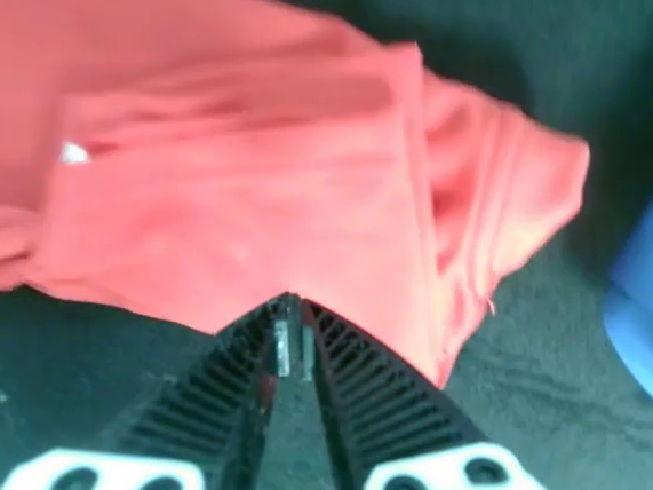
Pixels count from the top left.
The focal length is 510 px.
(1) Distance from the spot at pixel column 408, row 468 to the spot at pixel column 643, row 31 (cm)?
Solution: about 15 centimetres
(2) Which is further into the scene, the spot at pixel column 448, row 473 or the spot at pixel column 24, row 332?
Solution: the spot at pixel column 24, row 332
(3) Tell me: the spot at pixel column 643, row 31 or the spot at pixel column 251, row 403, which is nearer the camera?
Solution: the spot at pixel column 251, row 403
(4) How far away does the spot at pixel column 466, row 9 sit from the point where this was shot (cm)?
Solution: about 16 centimetres
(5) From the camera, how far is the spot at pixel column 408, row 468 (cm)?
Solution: about 8 centimetres
